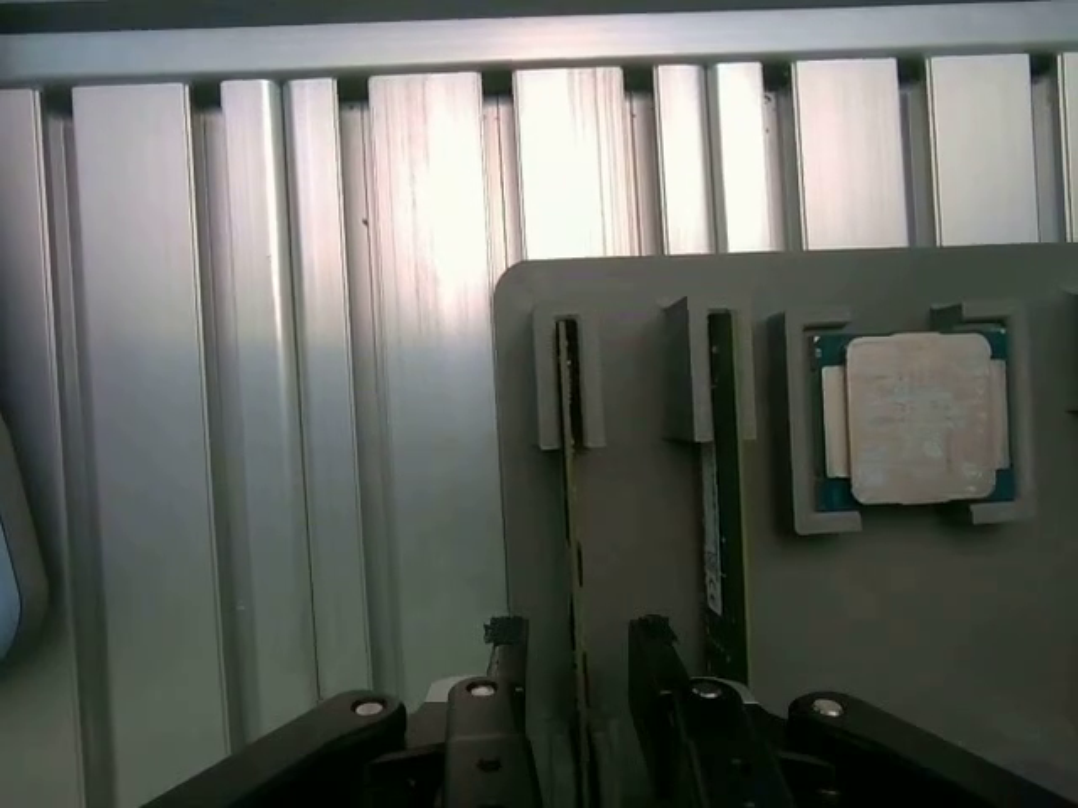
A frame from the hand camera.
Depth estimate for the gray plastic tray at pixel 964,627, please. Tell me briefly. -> Somewhere near 18.0cm.
